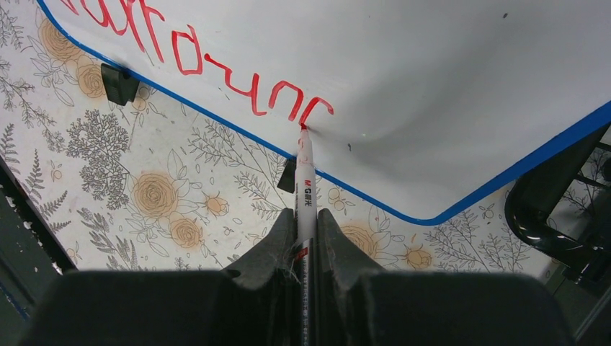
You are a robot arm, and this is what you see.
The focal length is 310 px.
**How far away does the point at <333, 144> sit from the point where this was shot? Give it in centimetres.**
Around 18.5 centimetres.

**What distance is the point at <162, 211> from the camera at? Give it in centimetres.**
It's about 26.9 centimetres away.

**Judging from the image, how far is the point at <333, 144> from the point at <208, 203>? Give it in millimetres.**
Looks like 134 millimetres.

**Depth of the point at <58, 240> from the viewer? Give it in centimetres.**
Maybe 28.4 centimetres.

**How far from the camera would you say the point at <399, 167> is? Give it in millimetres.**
I'd estimate 174 millimetres.

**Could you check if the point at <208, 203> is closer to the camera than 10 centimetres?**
Nope

